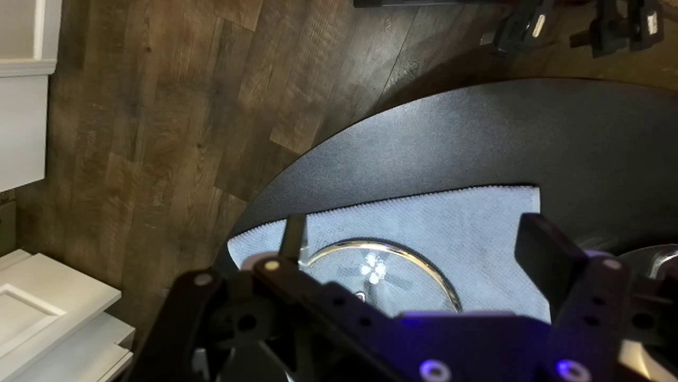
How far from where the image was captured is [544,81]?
41.8cm

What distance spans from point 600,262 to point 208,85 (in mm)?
1379

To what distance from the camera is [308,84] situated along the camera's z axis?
4.057 feet

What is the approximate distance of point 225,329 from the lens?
11.2cm

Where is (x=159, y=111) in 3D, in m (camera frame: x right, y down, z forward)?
(-0.663, -0.294, 1.423)

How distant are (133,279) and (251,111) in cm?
102.3

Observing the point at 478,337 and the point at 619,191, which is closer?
the point at 478,337

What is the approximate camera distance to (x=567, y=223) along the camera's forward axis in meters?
0.461

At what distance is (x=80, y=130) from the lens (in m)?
1.546

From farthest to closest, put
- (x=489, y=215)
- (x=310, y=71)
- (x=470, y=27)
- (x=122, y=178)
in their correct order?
(x=122, y=178), (x=310, y=71), (x=470, y=27), (x=489, y=215)

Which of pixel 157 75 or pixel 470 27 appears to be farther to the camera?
pixel 157 75

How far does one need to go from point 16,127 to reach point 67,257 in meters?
0.668

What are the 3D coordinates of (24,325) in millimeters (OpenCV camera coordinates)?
(-1258, 531, 1548)

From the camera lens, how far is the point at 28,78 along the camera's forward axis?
1407 mm

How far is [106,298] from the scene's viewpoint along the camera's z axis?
1758 mm

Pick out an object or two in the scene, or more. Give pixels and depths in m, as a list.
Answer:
- lid [402,286]: 0.543 m
- towel [476,227]: 0.488 m

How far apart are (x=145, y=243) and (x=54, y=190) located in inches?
18.43

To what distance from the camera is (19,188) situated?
5.740 feet
